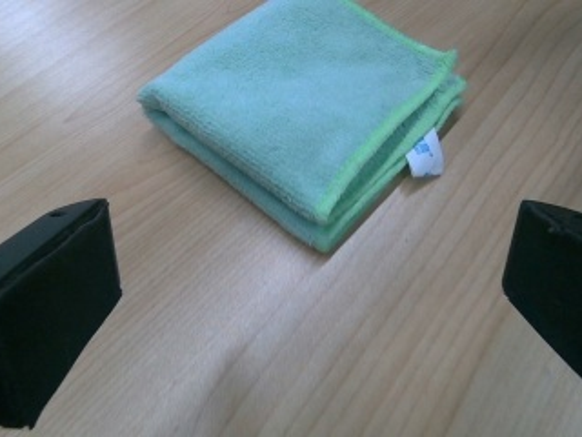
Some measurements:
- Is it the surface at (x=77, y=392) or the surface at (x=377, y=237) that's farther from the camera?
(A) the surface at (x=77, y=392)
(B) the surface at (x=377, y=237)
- B
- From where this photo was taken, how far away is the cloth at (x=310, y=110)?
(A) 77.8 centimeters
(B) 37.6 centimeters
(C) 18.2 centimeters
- C
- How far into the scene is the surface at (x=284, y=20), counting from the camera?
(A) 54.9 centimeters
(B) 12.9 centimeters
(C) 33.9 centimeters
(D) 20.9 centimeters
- D
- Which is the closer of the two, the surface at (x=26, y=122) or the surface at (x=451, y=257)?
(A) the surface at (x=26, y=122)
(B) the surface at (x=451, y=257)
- B
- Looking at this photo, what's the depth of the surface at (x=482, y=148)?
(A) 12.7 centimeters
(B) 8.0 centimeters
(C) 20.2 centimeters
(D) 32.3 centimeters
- C
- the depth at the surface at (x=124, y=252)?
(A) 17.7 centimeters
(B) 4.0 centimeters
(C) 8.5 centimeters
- A
